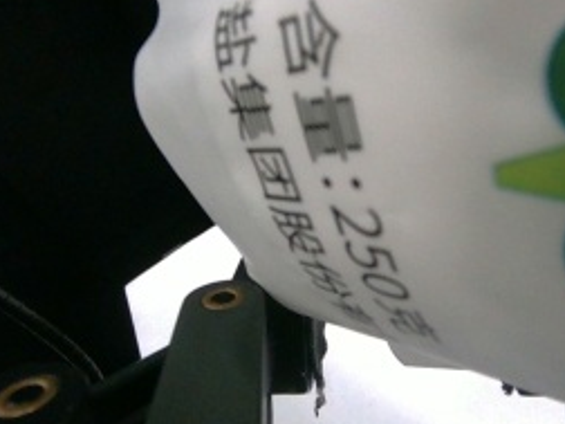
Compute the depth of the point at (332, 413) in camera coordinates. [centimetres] Looks like 20.4 centimetres.
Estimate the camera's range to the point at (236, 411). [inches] 2.6 inches or so.
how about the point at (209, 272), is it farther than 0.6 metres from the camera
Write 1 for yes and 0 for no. 0
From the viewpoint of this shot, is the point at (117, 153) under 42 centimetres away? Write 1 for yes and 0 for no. 0
